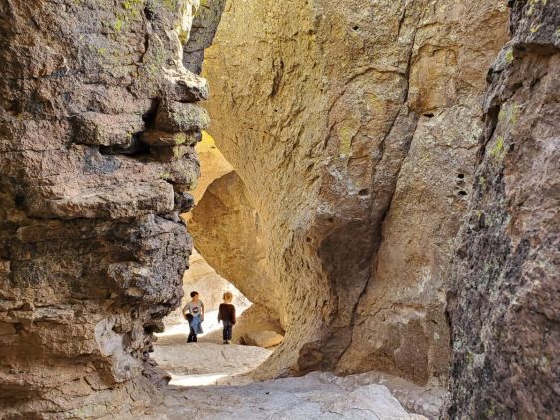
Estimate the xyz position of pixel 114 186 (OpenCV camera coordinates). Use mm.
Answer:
(-1117, -162, 3933)

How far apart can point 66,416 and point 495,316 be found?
11.2 ft

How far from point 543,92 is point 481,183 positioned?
0.35 m

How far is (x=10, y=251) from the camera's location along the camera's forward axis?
12.5 feet

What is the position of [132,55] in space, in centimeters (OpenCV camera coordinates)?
(-101, -106, 398)

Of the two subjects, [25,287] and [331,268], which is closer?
[25,287]

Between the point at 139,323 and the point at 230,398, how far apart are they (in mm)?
1027

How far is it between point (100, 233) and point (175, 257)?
682mm

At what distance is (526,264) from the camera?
4.52ft

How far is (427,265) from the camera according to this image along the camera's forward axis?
221 inches

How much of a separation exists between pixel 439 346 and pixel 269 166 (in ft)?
9.80

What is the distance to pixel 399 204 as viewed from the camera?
5906 mm

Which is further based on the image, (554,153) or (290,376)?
(290,376)

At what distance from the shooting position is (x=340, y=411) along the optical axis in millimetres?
4397

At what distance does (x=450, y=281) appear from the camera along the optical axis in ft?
6.22

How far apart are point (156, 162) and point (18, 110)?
38.5 inches

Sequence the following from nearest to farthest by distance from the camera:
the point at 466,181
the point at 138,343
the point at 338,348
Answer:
1. the point at 138,343
2. the point at 466,181
3. the point at 338,348

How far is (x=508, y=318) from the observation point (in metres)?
1.41

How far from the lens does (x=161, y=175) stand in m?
4.23

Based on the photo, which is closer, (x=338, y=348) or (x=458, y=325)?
(x=458, y=325)

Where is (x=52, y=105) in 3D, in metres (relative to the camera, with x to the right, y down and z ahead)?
(-1.43, -0.66, 3.68)

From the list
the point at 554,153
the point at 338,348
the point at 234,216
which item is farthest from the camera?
the point at 234,216

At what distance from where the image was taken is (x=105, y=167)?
12.9ft
